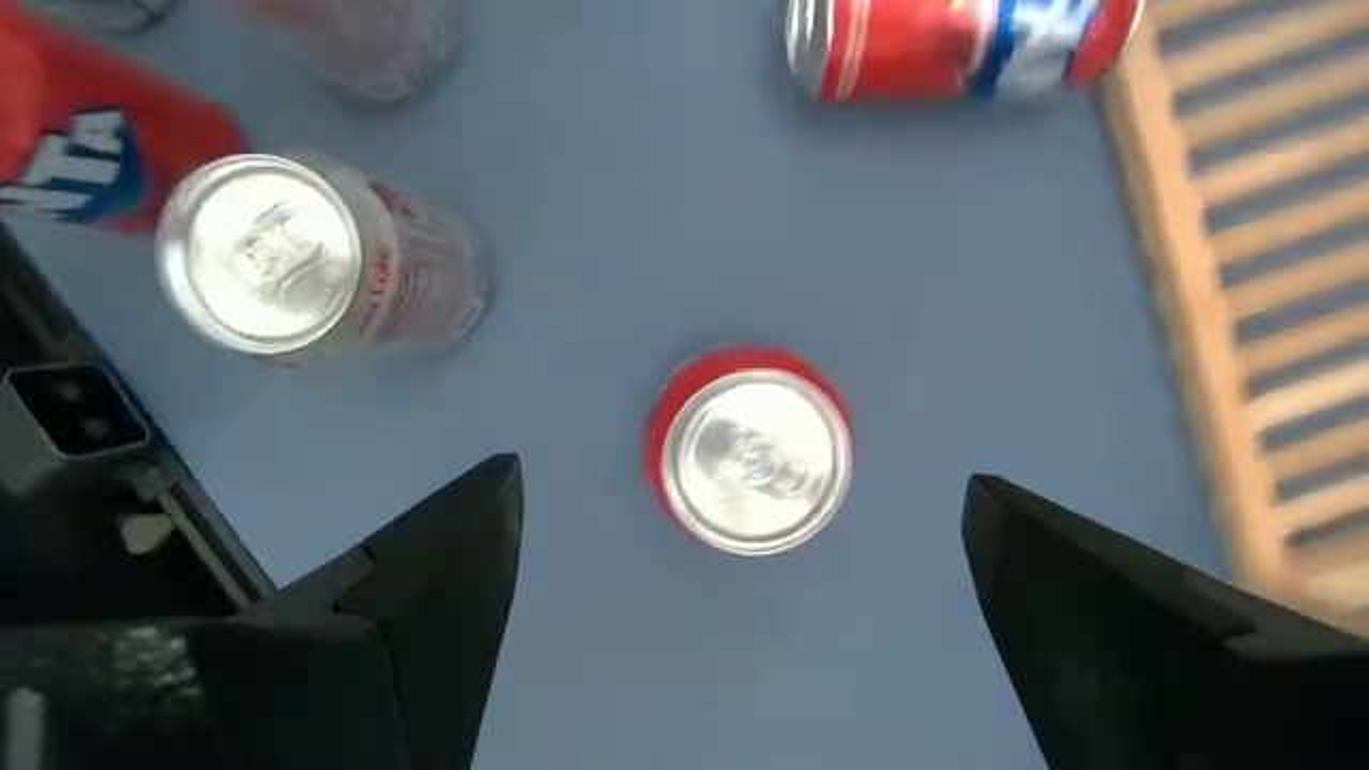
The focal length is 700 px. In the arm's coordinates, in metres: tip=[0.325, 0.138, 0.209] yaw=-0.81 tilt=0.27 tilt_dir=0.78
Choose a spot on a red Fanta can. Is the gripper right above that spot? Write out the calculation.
Red Fanta can: at (108, 131)
Where the gripper would land: (730, 434)
Gap right in the image ≈ -0.206 m
Gap up in the image ≈ 0.095 m
Image right, in the arm's axes = (cos(yaw), sin(yaw)) = (cos(-0.81), sin(-0.81)) = (0.689, -0.724)
Image up, in the arm's axes = (-sin(yaw), cos(yaw)) = (0.724, 0.689)
Move = gap right × image right + gap up × image up = -0.206 × (0.689, -0.724) + 0.095 × (0.724, 0.689) = (-0.073, 0.215) m
New position = tip + move = (0.325, 0.138) + (-0.073, 0.215) = (0.252, 0.353) m
Distance to move = √((-0.073)² + 0.215²) = 0.227 m
Lined up (within 0.02 m)? 0.227 ≥ 0.02, so no
